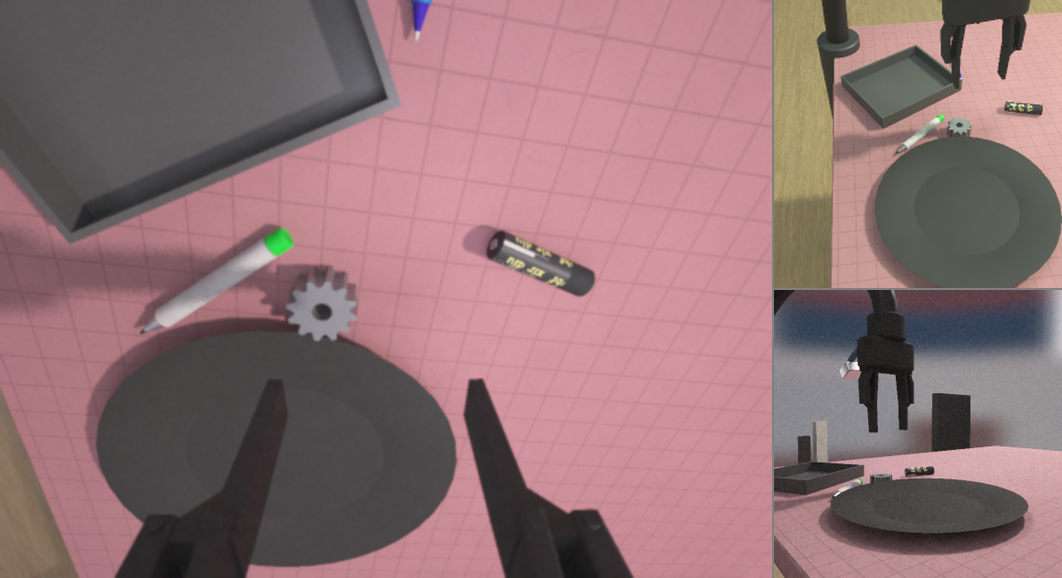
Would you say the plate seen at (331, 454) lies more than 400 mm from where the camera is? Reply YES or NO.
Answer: NO.
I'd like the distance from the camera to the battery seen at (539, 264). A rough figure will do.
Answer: Approx. 226 mm.
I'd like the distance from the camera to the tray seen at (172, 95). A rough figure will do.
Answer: Approx. 189 mm.
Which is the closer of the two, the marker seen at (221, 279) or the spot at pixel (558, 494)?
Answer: The marker seen at (221, 279).
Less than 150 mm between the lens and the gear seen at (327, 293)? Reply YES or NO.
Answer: NO.
